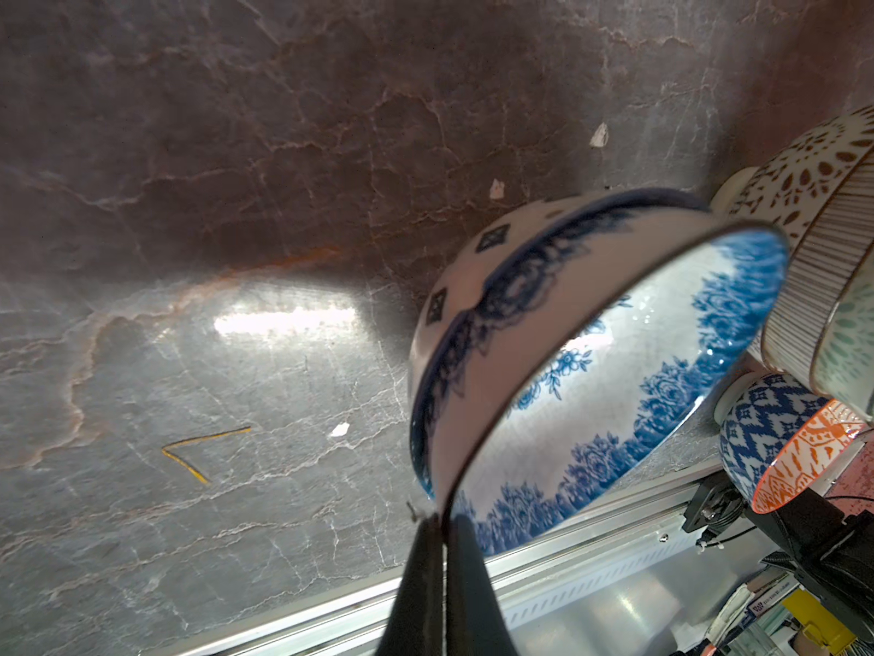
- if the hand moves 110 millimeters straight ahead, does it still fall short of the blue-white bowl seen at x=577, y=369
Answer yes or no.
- No
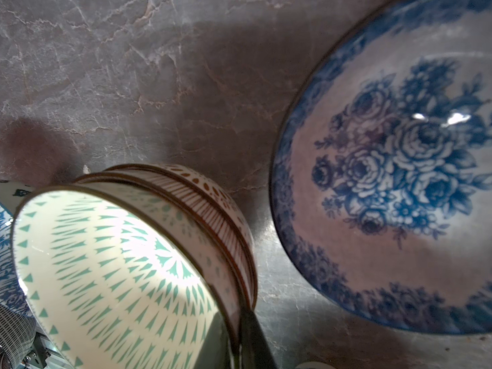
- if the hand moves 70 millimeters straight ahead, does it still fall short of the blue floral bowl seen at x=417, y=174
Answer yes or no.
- No
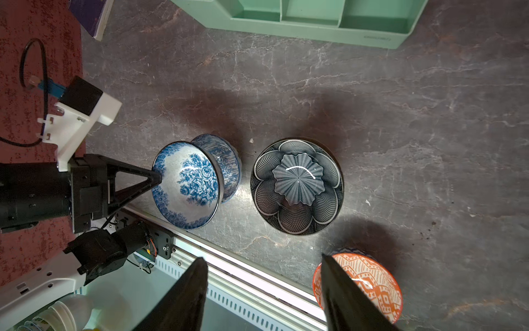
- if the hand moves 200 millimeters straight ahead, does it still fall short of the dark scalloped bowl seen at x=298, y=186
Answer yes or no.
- No
